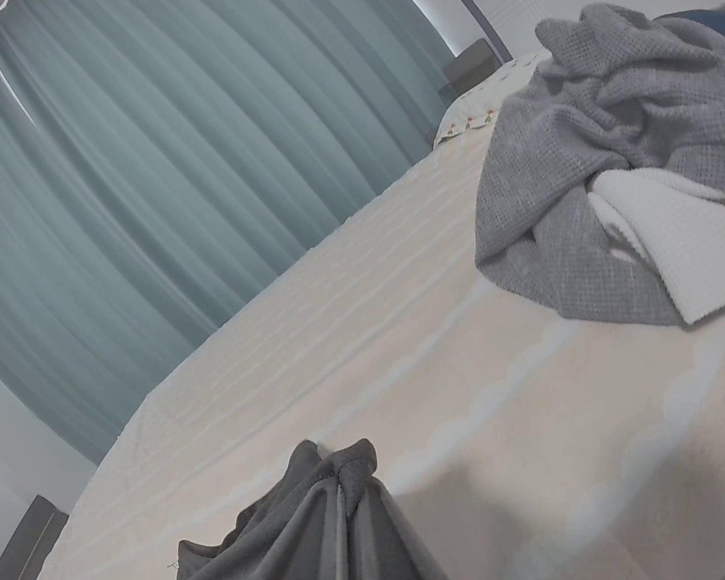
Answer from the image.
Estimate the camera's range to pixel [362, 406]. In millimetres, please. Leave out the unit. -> 201
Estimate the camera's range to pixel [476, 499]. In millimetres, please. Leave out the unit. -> 104
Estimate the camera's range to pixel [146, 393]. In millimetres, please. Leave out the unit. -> 1379
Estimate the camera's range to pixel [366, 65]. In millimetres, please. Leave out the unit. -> 1154
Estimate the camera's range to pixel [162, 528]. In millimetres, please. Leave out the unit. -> 207
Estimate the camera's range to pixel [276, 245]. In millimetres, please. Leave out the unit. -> 1290
